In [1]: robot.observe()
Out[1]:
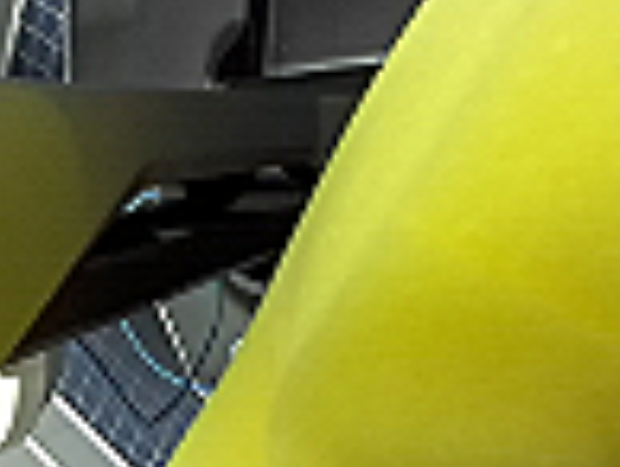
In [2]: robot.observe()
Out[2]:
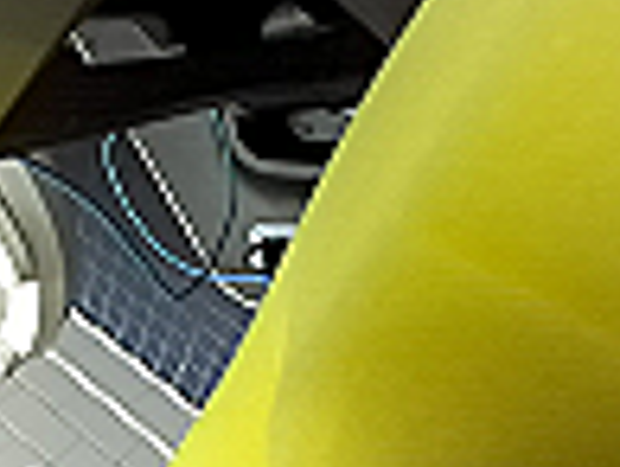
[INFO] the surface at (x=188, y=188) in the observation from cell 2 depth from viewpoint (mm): 529
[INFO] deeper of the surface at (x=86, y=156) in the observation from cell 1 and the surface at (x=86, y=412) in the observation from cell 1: surface at (x=86, y=412) in the observation from cell 1
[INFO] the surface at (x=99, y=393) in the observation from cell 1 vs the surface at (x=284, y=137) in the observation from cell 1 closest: surface at (x=284, y=137) in the observation from cell 1
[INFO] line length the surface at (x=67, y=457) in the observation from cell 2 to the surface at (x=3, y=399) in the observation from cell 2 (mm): 161
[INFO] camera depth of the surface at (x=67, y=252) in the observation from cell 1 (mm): 145
